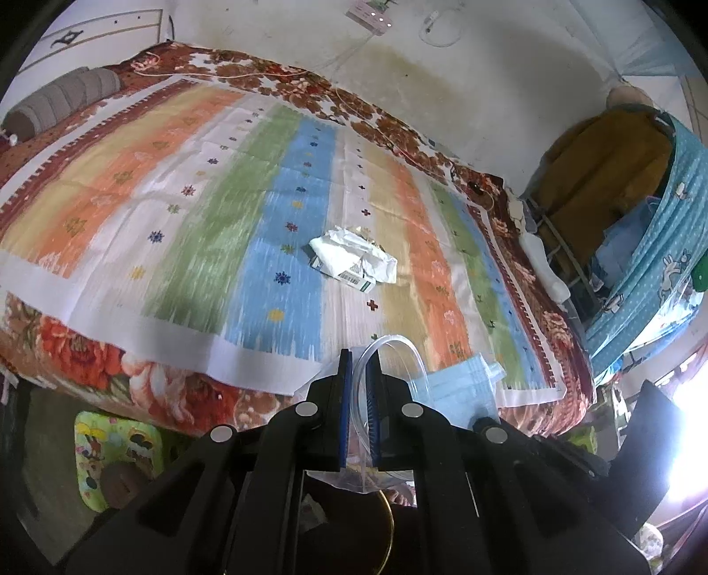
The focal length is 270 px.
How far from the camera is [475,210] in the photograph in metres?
1.052

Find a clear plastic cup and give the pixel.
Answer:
(390, 354)

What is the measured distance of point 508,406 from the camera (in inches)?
17.90

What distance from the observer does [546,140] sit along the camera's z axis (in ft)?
3.376

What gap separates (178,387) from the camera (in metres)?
0.216

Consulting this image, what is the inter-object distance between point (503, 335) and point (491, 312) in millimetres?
66

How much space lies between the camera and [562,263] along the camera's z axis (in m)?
1.017

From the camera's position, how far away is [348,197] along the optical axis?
56.6 cm

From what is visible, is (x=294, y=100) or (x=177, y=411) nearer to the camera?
(x=177, y=411)

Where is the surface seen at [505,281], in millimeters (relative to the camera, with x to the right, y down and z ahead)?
(486, -35, 801)

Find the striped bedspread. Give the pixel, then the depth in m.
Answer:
(176, 212), 0.319 m

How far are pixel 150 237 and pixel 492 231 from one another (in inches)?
44.75

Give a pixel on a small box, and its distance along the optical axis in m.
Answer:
(350, 277), 0.408 m

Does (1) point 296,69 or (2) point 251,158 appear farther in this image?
(1) point 296,69

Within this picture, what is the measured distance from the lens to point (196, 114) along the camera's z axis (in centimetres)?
47.9

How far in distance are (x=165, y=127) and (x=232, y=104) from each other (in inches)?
10.35

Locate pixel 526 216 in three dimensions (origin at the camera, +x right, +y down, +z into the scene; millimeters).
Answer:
(891, -404, 1198)

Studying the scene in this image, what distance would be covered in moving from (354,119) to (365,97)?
0.703 ft

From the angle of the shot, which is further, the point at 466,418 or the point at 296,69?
the point at 296,69

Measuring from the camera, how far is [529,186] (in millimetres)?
1256
